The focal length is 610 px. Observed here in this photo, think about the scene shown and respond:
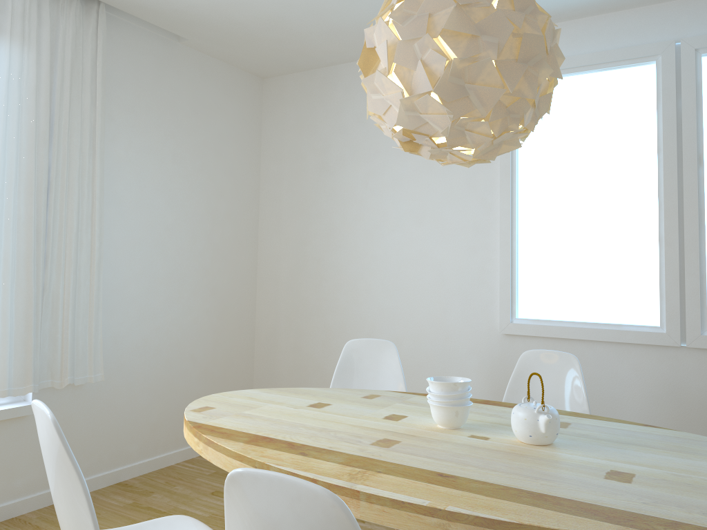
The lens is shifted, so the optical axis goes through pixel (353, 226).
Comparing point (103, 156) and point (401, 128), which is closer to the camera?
point (401, 128)

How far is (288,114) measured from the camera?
14.9 feet

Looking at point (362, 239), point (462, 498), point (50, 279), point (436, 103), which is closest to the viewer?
point (462, 498)

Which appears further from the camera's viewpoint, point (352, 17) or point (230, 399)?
point (352, 17)

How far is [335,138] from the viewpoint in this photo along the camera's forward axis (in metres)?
4.31

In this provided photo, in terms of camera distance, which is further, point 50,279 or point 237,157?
point 237,157

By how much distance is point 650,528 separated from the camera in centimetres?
125

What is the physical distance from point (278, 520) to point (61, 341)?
253 centimetres

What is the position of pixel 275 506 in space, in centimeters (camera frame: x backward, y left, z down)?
(-102, 13, 47)

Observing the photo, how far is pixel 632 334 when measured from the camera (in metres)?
3.17

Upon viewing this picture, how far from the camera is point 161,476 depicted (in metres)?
3.63

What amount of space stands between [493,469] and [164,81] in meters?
3.17

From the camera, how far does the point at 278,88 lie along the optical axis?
4.61 meters

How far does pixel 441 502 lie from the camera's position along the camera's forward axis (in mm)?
1377

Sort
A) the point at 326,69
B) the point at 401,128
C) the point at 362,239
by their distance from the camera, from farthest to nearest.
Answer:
1. the point at 326,69
2. the point at 362,239
3. the point at 401,128

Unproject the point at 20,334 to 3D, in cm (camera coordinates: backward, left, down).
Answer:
(-294, 160, 52)

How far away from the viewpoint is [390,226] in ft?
13.2

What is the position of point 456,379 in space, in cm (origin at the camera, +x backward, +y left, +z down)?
(-213, -36, 53)

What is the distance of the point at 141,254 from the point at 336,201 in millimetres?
1336

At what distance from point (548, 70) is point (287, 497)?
1.34 m

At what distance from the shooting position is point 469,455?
68.4 inches

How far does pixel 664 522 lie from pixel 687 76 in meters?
2.54

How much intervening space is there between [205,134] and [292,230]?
91 centimetres
